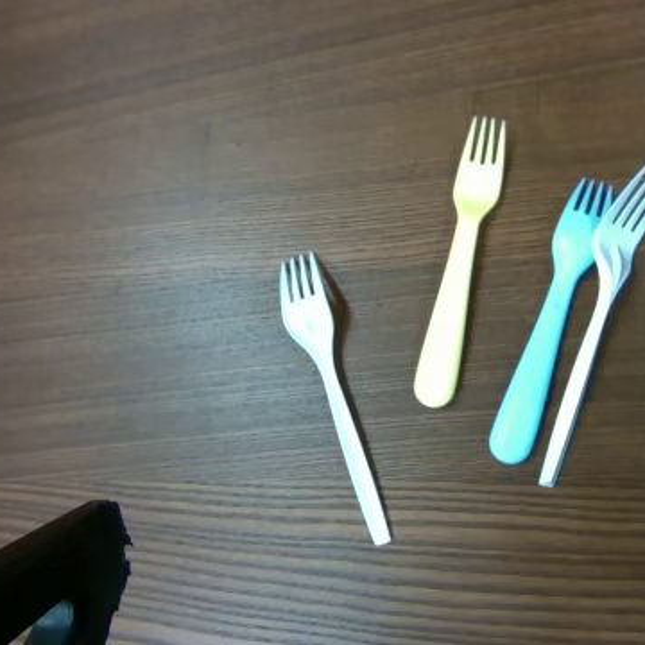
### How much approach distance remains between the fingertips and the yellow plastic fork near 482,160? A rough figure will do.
26 centimetres

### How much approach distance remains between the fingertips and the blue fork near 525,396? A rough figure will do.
19 centimetres

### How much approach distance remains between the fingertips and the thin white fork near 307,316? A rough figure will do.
22 centimetres

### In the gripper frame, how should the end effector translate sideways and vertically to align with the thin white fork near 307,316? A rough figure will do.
left 5 centimetres / down 7 centimetres

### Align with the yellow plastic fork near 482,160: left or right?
right

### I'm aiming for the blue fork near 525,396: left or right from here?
right

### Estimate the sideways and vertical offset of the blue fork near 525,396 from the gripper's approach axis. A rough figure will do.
right 6 centimetres / down 10 centimetres

